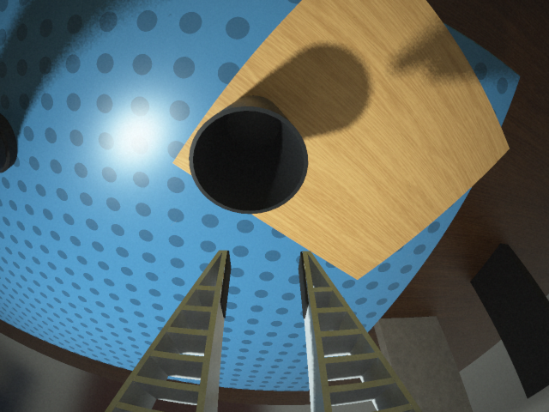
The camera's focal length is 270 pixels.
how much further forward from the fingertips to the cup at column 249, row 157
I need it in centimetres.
15.6 cm ahead.

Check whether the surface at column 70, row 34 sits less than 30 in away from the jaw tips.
yes

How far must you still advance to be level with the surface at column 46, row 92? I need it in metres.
0.177 m more.

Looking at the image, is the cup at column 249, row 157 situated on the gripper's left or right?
That's left.

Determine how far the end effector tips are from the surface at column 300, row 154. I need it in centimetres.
9.5 cm in a straight line.

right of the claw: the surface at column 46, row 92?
no

